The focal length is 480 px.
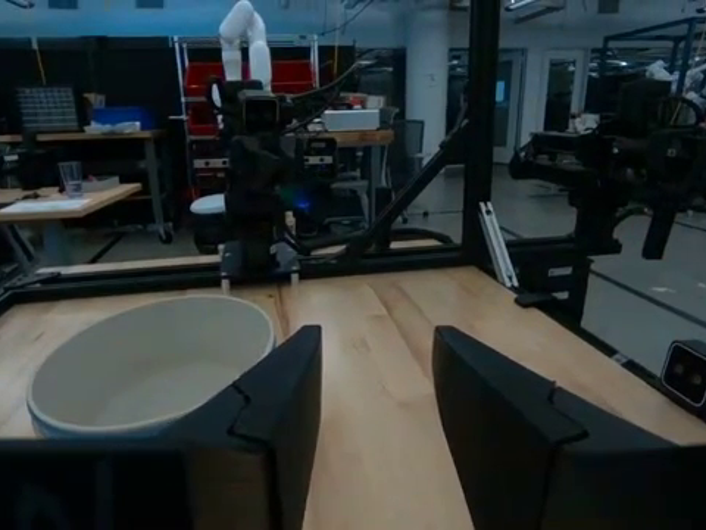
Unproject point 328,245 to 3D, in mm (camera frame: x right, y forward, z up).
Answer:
(-50, 964, 40)

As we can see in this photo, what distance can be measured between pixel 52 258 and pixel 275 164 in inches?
98.40

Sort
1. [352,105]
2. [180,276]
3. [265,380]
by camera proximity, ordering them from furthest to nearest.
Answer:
[352,105], [180,276], [265,380]

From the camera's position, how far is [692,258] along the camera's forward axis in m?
3.88

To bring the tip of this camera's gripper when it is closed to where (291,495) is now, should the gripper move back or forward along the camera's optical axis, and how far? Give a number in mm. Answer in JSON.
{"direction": "back", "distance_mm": 40}

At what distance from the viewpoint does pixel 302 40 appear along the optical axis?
15.726 ft

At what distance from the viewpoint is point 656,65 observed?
500.7 centimetres

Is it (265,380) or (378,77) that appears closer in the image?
(265,380)

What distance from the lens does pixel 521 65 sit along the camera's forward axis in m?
5.37

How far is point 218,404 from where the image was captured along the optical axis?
68mm

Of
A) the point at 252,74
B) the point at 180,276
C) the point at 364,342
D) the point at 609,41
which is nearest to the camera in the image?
the point at 364,342

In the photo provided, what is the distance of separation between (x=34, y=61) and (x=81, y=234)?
5.451 feet

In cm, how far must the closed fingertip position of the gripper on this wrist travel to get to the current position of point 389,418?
32.4

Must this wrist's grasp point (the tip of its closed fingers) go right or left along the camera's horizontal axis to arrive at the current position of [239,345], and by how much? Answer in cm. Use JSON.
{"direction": "left", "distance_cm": 10.6}

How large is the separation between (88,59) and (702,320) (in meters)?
5.34

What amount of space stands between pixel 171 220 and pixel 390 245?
169.63 inches

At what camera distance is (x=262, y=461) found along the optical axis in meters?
0.05

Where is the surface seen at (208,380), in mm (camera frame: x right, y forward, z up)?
(-126, 410, -100)

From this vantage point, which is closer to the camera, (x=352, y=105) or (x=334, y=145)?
(x=334, y=145)

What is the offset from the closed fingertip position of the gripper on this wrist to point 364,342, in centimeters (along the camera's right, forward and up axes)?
(0.5, 45.4, -7.1)

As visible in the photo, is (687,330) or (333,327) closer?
(333,327)

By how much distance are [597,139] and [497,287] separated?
29.4cm

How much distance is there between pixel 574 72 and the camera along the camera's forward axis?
5373 millimetres

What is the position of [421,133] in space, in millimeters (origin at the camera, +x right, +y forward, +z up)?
(708, 4986, 1370)

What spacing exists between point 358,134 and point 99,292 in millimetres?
2003

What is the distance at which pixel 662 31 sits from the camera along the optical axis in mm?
4910

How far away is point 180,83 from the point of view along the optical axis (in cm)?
459.6
